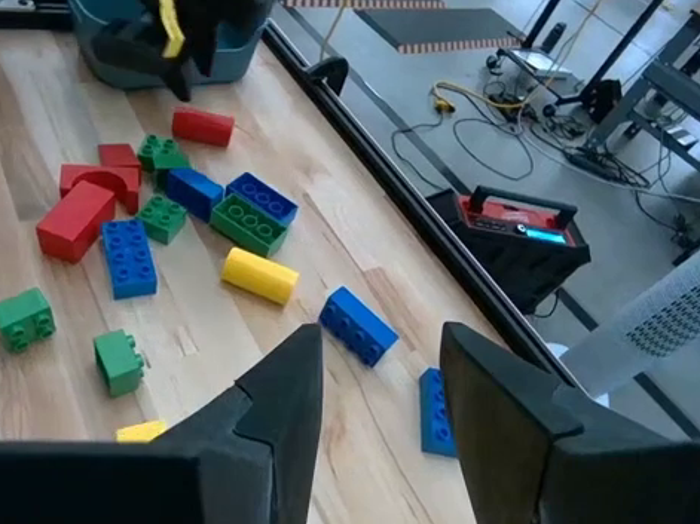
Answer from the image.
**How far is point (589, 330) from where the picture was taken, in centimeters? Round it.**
200

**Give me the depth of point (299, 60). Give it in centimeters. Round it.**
66

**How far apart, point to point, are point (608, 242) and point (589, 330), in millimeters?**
705

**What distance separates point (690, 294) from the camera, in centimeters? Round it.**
121

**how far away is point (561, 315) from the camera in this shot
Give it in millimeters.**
1989

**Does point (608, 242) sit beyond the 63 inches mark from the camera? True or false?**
true

